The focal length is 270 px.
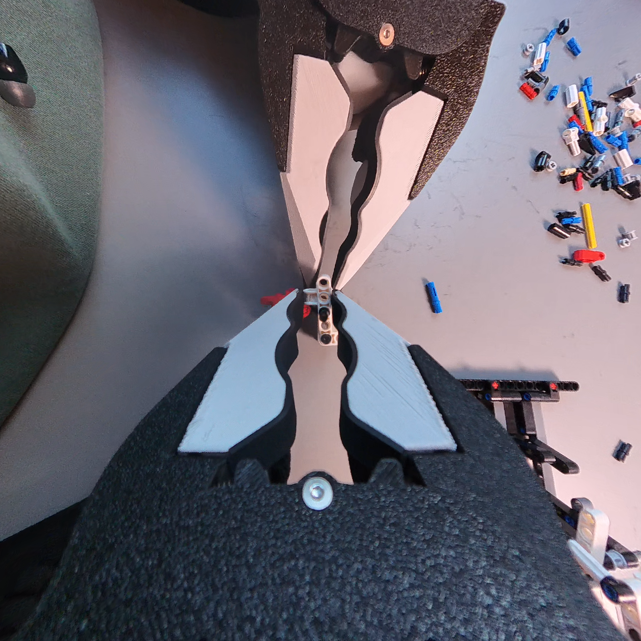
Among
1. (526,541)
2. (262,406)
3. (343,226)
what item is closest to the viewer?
(526,541)

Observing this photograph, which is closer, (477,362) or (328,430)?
(328,430)

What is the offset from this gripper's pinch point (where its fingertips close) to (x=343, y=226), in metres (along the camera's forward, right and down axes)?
(0.044, 0.016, -0.054)

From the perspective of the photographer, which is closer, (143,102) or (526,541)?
(526,541)

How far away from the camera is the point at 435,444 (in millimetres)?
64

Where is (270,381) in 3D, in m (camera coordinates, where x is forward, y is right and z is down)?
(0.082, -0.015, 0.018)

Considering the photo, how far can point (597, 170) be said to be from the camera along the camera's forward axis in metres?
0.236

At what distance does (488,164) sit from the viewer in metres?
0.224

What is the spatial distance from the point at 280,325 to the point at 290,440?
44mm

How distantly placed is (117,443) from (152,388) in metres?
0.036

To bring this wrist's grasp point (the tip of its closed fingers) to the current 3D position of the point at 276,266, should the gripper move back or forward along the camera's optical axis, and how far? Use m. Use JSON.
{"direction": "forward", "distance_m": 0.033}

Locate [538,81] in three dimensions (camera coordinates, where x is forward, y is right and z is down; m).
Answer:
(0.236, 0.191, -0.209)

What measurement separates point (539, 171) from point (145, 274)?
1.050ft

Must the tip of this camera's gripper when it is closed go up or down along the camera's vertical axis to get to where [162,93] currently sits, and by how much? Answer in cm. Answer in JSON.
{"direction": "up", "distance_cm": 14.0}

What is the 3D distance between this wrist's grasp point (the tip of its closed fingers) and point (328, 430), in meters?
0.093

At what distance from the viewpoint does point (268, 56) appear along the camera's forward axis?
10.3 centimetres

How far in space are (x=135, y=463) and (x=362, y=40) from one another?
0.162m

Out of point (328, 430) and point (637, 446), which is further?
point (637, 446)

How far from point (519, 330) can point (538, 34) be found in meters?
0.276

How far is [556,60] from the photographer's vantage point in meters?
0.248

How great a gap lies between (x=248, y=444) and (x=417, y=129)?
14.2 cm

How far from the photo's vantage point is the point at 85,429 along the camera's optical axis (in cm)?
15.6

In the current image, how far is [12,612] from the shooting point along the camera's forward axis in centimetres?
12.5

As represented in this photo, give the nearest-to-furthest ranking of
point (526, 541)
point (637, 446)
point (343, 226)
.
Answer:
1. point (526, 541)
2. point (343, 226)
3. point (637, 446)

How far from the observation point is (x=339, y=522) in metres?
0.048

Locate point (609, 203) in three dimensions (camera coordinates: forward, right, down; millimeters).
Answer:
(242, 260, -106)

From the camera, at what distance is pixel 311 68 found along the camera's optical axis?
0.106 metres
